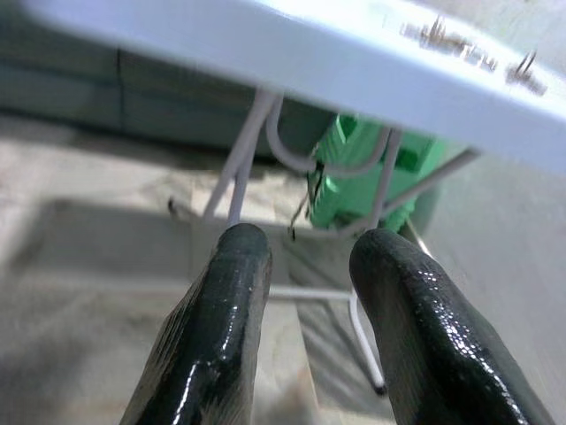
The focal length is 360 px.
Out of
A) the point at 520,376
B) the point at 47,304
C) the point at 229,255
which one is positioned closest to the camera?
the point at 520,376

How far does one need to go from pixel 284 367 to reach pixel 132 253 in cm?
49.1

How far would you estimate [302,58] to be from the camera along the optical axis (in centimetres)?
19.5

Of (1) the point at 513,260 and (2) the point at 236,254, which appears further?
(1) the point at 513,260

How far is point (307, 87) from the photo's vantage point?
20.4 centimetres

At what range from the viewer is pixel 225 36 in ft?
0.59

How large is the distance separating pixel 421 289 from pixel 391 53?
17.8 cm

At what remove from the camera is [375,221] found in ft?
2.83

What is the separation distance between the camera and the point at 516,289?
0.94 metres

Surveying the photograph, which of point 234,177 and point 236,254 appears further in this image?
point 234,177

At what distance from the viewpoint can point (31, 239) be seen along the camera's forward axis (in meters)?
0.88

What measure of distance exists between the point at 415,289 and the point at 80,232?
3.417ft

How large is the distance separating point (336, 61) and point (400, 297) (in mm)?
165

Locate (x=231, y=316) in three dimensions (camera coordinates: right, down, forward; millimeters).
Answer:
(-10, 18, 60)

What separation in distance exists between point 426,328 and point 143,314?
2.947 feet

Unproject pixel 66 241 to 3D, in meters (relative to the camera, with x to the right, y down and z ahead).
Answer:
(-0.569, 0.076, 0.907)

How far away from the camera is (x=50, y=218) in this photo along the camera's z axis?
3.071ft

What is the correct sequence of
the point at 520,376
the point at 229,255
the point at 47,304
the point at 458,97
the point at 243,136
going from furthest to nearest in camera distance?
the point at 47,304
the point at 243,136
the point at 458,97
the point at 229,255
the point at 520,376

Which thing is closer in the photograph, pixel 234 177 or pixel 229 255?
pixel 229 255

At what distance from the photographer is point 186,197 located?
117.1cm

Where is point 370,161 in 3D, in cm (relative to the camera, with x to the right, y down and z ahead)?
(18.2, -11.0, 78.8)

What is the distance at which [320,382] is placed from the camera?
867mm

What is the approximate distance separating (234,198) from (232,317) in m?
0.70
